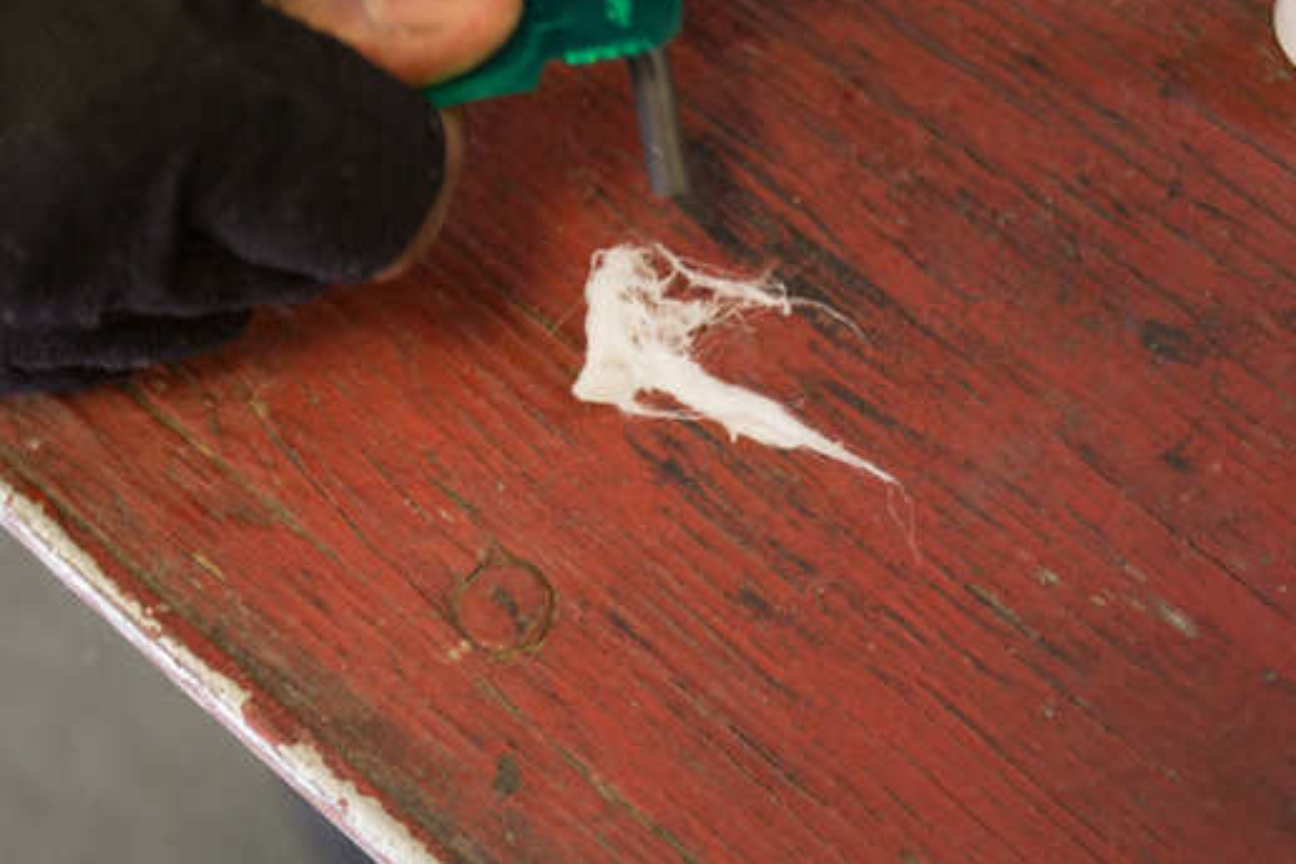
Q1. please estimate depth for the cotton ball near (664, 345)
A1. Approx. 36cm

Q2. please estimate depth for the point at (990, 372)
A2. Approx. 36cm

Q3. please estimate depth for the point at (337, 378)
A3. Approx. 36cm

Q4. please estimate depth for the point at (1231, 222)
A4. Approx. 37cm

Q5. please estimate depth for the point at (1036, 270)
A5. Approx. 36cm

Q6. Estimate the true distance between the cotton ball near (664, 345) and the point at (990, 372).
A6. Approx. 5cm

